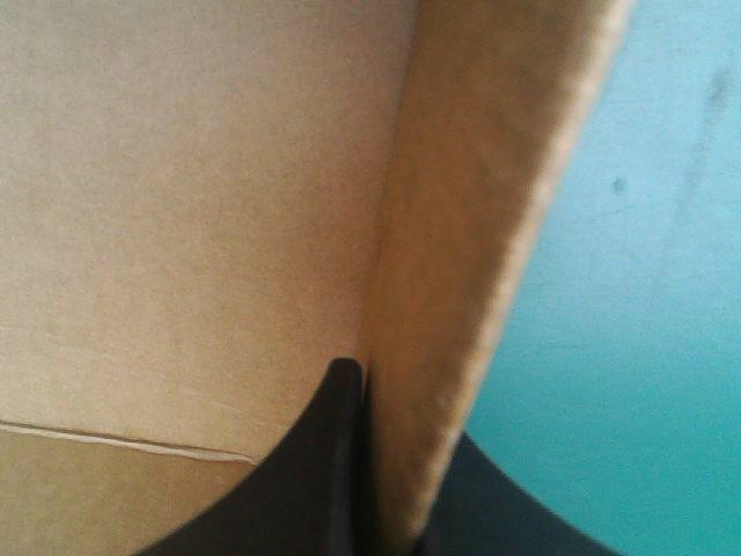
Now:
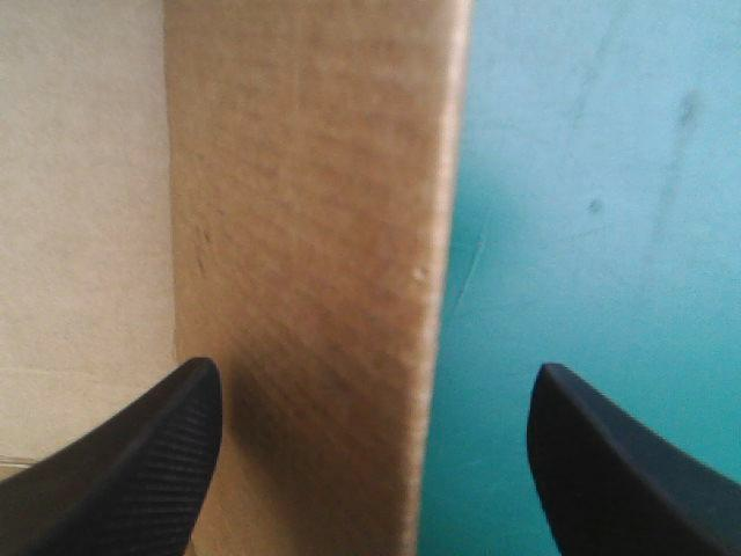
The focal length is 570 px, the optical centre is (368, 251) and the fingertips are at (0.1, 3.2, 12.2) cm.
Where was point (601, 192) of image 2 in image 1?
[625, 171]
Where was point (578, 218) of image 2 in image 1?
[601, 196]
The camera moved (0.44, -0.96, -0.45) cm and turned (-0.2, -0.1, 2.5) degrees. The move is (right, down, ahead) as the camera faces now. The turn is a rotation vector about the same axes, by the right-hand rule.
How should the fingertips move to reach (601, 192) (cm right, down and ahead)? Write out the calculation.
Match in image 1: (625, 171)
Lens distortion: small
Without the rotation = (625, 171) rotated by (0.2, 0.1, -2.5) degrees = (623, 158)
Parallax in y = 158 − 192 = -34 px
Pixels from centre = 158 − 251 = -93 px
Depth = (focal length × move down − pixels from centre × move ahead) / parallax = (570 × (-0.96) − (-93) × (-0.45)) / (-34) = (-547.2 − 41.85) / (-34) = -589.05 / (-34) = 17.3 cm
Right of the camera = (x − centre x) × depth / focal length = (601 − 368) × 17.3 / 570 = 7.1 cm
Down from the camera = (y − centre y) × depth / focal length = (192 − 251) × 17.3 / 570 = -1.8 cm
Offset = (right, down, depth) − fingertips = (7.1, -1.8, 17.3) − (0.1, 3.2, 12.2) = (7.0, -5.0, 5.1) cm
Is that point where the fingertips would close? no
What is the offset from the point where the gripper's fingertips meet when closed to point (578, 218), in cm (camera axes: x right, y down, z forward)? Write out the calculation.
Match in image 1: (601, 196)
Lens distortion: small
Without the rotation = (601, 196) rotated by (0.2, 0.1, -2.5) degrees = (600, 184)
Parallax in y = 184 − 218 = -34 px
Pixels from centre = 184 − 251 = -67 px
Depth = (focal length × move down − pixels from centre × move ahead) / parallax = (570 × (-0.96) − (-67) × (-0.45)) / (-34) = (-547.2 − 30.15) / (-34) = -577.35 / (-34) = 17.0 cm
Right of the camera = (x − centre x) × depth / focal length = (578 − 368) × 17.0 / 570 = 6.3 cm
Down from the camera = (y − centre y) × depth / focal length = (218 − 251) × 17.0 / 570 = -1.0 cm
Offset = (right, down, depth) − fingertips = (6.3, -1.0, 17.0) − (0.1, 3.2, 12.2) = (6.2, -4.2, 4.8) cm
Is that point where the fingertips would close? no
